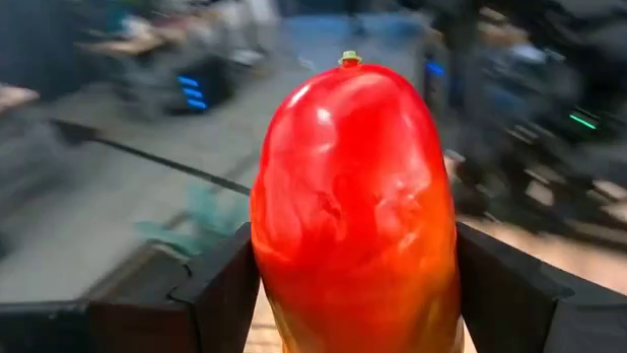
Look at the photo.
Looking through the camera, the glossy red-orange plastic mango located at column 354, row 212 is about 3.1 inches away.
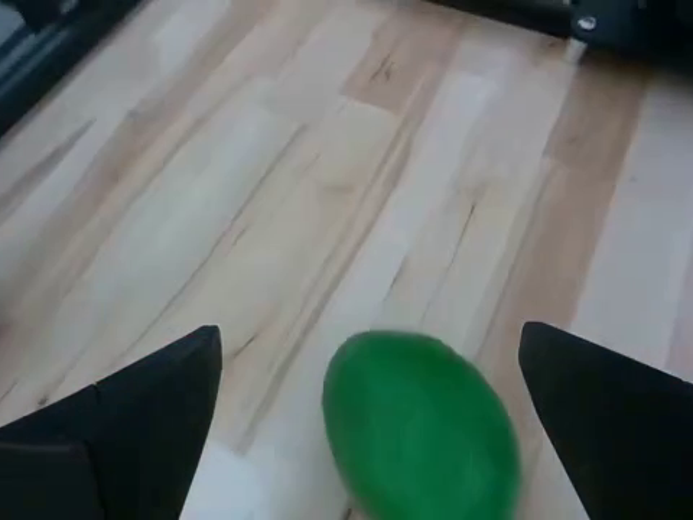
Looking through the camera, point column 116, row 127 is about 11.8 inches away.
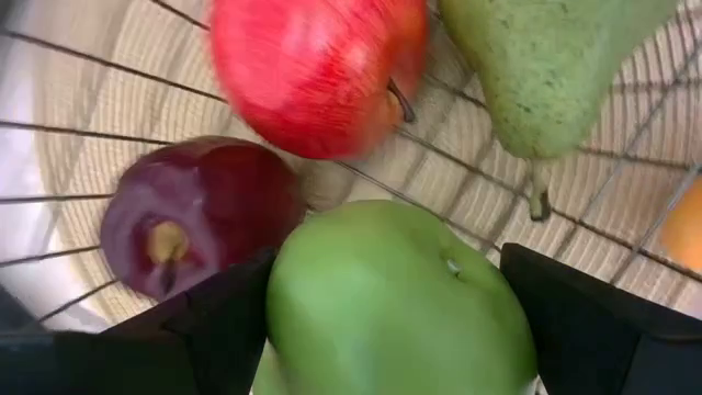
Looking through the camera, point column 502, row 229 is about 6.9 inches away.
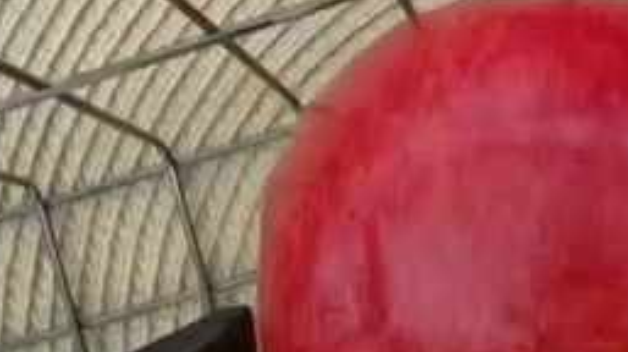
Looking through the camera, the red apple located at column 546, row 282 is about 3.1 inches away.
